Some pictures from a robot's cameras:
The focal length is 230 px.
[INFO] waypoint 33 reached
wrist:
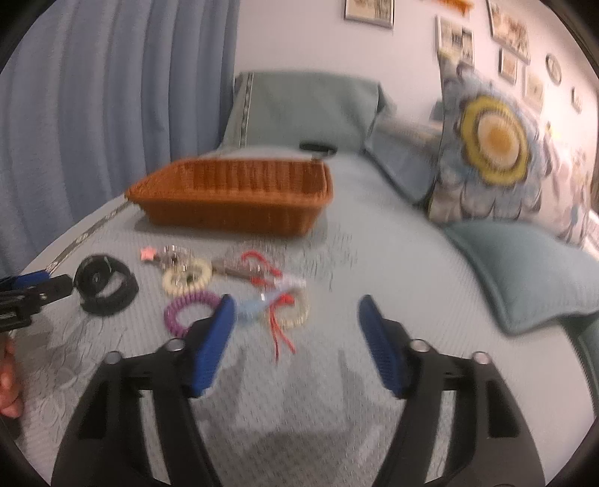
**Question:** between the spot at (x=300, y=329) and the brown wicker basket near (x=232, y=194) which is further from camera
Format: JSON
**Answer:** {"result": "brown wicker basket near (x=232, y=194)"}

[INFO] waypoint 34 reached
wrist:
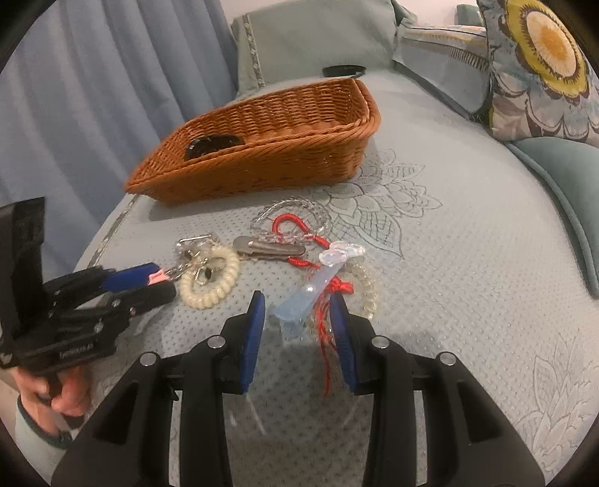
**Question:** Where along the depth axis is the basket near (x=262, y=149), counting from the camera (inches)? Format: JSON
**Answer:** {"result_in": 6.2}

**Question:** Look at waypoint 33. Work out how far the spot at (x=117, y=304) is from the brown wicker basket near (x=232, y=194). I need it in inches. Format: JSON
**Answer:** {"result_in": 6.7}

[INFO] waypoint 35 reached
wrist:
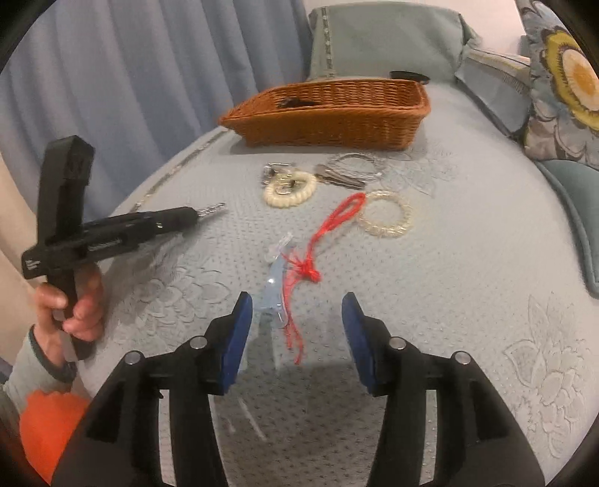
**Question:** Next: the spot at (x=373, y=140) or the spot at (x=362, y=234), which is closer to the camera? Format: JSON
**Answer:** {"result": "spot at (x=362, y=234)"}

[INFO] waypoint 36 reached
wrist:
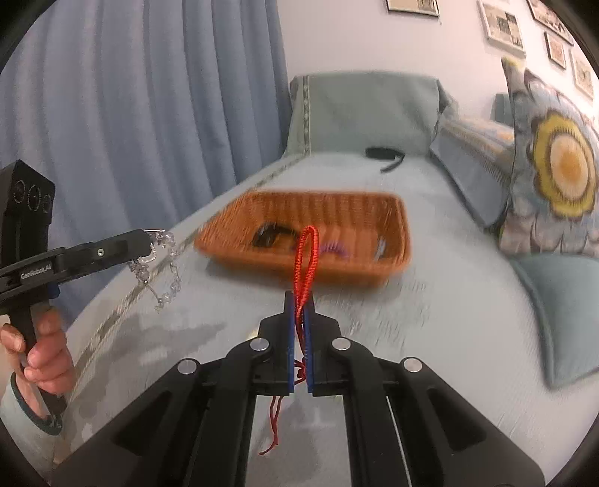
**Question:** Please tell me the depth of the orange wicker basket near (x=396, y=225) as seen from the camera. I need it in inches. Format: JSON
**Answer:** {"result_in": 11.7}

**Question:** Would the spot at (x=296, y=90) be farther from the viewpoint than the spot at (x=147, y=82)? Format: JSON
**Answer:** {"result": true}

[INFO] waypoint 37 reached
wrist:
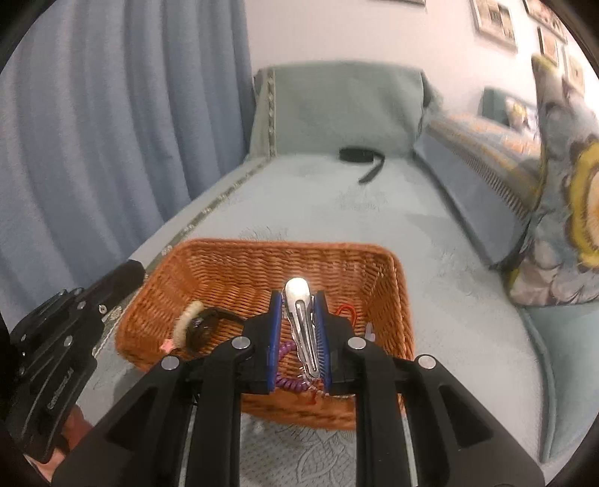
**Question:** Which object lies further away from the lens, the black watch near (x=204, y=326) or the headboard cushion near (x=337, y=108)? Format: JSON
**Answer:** {"result": "headboard cushion"}

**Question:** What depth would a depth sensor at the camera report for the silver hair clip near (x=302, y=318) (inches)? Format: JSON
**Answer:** {"result_in": 4.7}

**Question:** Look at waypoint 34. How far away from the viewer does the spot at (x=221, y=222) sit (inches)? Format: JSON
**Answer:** {"result_in": 8.4}

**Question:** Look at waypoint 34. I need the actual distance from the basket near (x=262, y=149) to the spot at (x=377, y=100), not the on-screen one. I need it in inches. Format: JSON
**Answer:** {"result_in": 14.1}

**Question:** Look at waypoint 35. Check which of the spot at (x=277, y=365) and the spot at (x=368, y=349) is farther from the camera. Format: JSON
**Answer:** {"result": "spot at (x=277, y=365)"}

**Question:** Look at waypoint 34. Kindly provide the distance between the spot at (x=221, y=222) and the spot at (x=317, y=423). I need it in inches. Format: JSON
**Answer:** {"result_in": 7.3}

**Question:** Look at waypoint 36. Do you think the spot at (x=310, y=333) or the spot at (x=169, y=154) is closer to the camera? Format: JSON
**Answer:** {"result": "spot at (x=310, y=333)"}

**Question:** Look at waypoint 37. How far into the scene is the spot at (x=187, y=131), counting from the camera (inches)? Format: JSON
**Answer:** {"result_in": 25.7}

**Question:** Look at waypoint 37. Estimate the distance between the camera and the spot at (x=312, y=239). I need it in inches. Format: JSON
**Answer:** {"result_in": 15.9}

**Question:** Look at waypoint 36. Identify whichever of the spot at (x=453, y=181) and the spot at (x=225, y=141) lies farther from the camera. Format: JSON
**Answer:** {"result": "spot at (x=225, y=141)"}

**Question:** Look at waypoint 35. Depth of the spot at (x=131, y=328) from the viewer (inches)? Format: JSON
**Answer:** {"result_in": 6.3}

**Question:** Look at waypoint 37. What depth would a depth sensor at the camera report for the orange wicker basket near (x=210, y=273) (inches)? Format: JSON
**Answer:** {"result_in": 12.5}

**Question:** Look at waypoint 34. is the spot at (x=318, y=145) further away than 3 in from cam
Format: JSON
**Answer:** {"result": true}

